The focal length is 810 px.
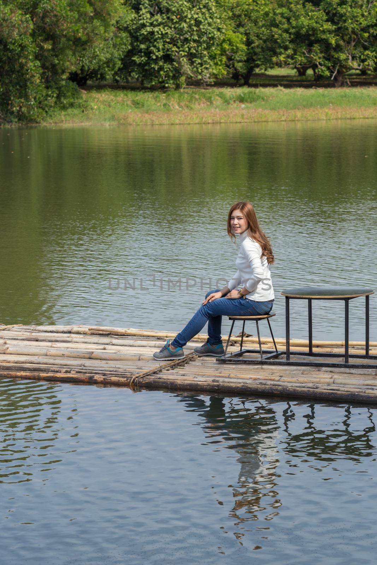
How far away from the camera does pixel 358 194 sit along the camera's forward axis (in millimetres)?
21641

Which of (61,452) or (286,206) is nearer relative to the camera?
(61,452)

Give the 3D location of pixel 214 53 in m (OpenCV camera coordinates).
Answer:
(1.84, -16.35, 57.41)

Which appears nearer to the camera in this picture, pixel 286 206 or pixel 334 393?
pixel 334 393

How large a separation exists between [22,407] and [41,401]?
0.23 metres

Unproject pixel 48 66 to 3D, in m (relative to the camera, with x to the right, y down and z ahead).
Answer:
(-8.17, -12.57, 46.94)

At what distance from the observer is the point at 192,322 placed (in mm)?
8164

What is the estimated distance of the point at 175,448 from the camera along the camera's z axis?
6.87 meters

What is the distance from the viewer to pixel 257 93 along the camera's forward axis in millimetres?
51500

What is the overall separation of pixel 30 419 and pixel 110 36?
4499 centimetres

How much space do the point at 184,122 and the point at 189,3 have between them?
1065 centimetres

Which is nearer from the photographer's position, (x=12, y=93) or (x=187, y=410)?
(x=187, y=410)

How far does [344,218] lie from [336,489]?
12924 mm

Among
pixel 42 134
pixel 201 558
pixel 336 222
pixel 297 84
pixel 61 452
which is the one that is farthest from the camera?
pixel 297 84

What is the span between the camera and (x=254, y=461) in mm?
6594

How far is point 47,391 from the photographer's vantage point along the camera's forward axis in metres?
8.30

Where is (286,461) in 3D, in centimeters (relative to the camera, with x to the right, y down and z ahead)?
(79, 146, 655)

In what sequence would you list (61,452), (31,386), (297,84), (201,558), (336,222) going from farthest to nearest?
(297,84), (336,222), (31,386), (61,452), (201,558)

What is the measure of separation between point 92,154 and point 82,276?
1762 cm

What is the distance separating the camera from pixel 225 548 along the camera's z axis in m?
5.29

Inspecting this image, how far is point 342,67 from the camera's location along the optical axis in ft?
201

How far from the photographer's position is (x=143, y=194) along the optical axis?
73.6 feet

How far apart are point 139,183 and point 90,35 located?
25.7m
